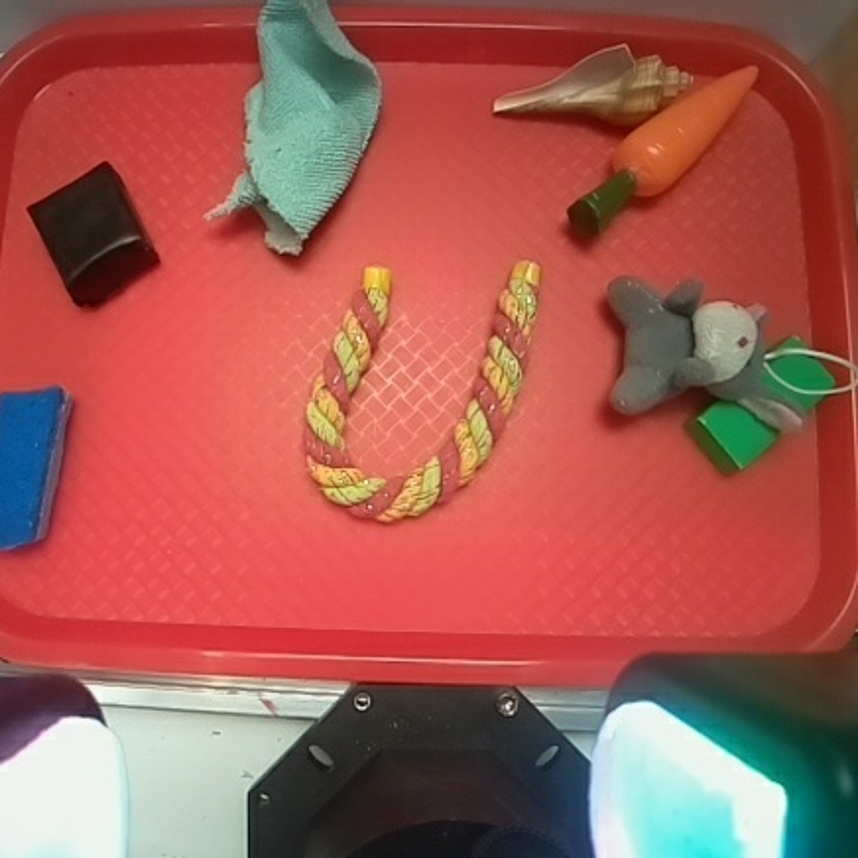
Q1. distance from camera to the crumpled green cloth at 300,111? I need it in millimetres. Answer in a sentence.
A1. From where the picture was taken, the crumpled green cloth at 300,111 is about 275 millimetres away.

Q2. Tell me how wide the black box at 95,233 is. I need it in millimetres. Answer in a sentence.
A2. The true width of the black box at 95,233 is 40 millimetres.

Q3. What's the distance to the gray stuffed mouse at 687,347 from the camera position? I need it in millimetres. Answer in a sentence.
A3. The distance between the lens and the gray stuffed mouse at 687,347 is 259 millimetres.

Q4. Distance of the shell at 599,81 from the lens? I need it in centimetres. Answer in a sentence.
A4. Along the camera's viewing axis, the shell at 599,81 is 27 centimetres out.

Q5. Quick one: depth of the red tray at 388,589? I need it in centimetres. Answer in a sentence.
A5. The red tray at 388,589 appears at a camera distance of 27 centimetres.

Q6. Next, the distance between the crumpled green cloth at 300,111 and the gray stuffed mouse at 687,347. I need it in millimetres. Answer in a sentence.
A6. Between the crumpled green cloth at 300,111 and the gray stuffed mouse at 687,347, the distance is 192 millimetres.

